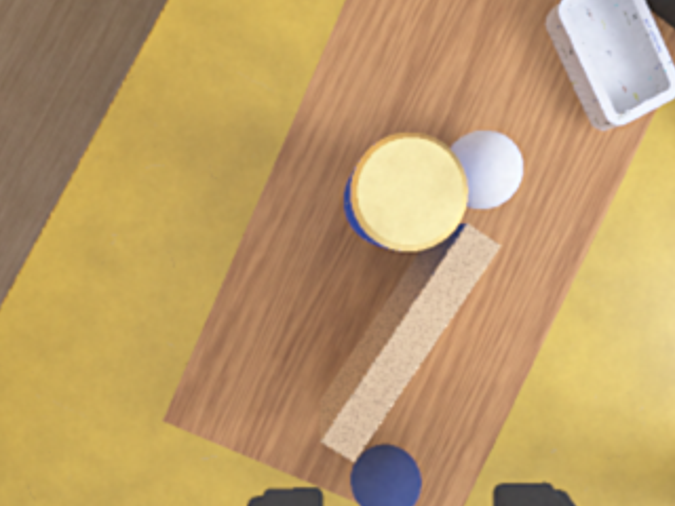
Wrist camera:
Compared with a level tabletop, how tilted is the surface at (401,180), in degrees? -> 0
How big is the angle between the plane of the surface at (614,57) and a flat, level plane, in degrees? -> 0
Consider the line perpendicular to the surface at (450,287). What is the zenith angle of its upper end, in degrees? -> 0
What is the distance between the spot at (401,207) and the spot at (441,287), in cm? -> 6
